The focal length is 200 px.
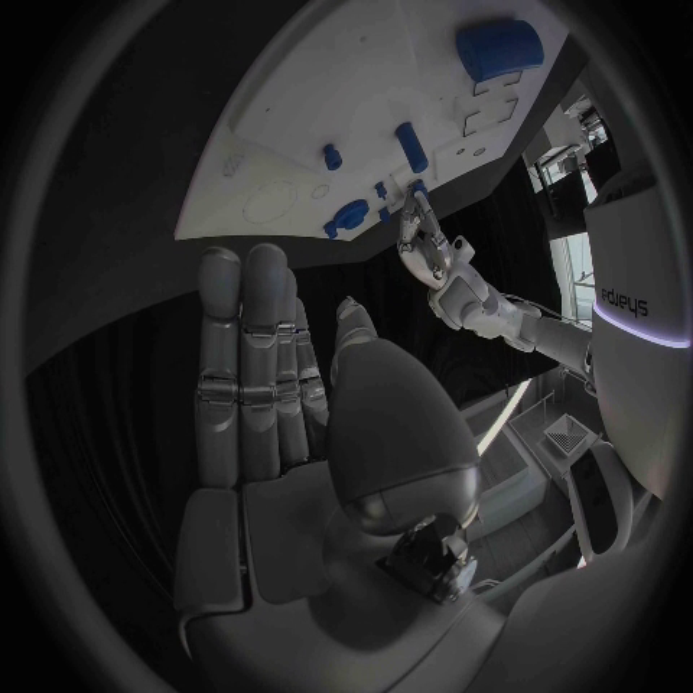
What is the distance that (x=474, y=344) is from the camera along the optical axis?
51.38 inches

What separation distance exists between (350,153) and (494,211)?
1.648 meters

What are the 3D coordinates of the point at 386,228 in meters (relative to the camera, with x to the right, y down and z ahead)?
(0.127, -0.267, 0.509)

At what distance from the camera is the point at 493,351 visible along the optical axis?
127.3cm

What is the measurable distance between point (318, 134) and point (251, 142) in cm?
4.9

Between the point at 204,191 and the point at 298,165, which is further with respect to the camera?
the point at 298,165

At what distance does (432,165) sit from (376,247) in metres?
0.470

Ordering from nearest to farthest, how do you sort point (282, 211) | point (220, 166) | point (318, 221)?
1. point (220, 166)
2. point (282, 211)
3. point (318, 221)

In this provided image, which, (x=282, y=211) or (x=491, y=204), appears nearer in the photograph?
(x=282, y=211)

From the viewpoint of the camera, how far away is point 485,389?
1.377 m

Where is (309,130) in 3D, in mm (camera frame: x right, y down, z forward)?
(-22, -119, 101)

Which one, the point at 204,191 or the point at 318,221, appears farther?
the point at 318,221

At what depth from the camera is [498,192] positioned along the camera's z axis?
991mm

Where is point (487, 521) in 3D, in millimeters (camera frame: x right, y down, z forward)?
(1471, 1434, 1314)

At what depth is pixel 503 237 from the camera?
1.118 meters

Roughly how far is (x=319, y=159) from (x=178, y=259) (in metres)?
0.178

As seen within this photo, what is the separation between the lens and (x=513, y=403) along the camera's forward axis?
1.293m

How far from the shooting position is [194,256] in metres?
0.183

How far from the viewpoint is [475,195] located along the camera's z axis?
48.6cm

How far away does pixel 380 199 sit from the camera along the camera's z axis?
0.303 meters

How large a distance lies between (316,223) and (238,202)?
152 millimetres

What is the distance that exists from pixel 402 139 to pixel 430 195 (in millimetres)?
315

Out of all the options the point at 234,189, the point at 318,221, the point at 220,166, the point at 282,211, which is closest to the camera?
the point at 220,166
